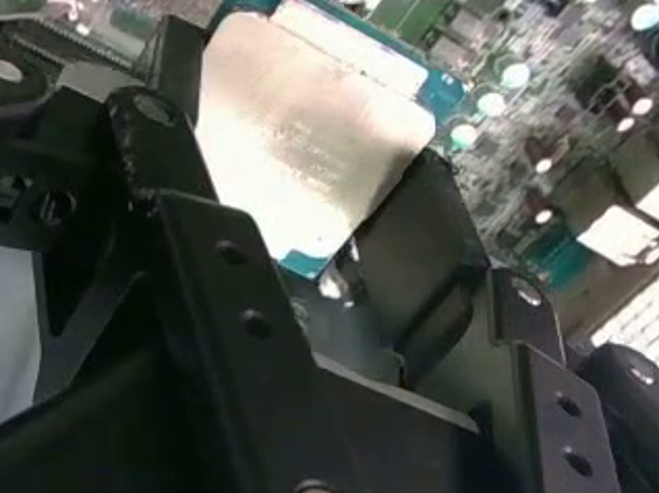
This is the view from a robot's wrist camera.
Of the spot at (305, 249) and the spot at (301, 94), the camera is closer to the spot at (301, 94).
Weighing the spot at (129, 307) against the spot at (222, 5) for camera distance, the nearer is the spot at (129, 307).
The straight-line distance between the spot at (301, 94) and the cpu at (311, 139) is 0.4in.
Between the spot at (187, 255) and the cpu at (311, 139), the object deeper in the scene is the cpu at (311, 139).
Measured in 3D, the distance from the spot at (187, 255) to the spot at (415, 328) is 2.4in.
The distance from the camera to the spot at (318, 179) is 5.8in.
